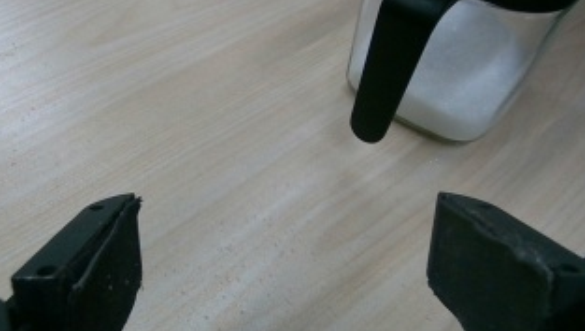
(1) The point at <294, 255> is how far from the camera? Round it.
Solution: The point at <294, 255> sits about 15 centimetres away.
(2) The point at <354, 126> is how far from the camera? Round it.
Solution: The point at <354, 126> sits about 17 centimetres away.
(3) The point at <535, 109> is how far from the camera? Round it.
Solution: The point at <535, 109> sits about 21 centimetres away.
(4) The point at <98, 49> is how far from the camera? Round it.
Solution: The point at <98, 49> sits about 22 centimetres away.
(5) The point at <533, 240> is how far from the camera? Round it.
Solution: The point at <533, 240> sits about 8 centimetres away.
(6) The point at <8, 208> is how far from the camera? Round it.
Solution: The point at <8, 208> sits about 16 centimetres away.
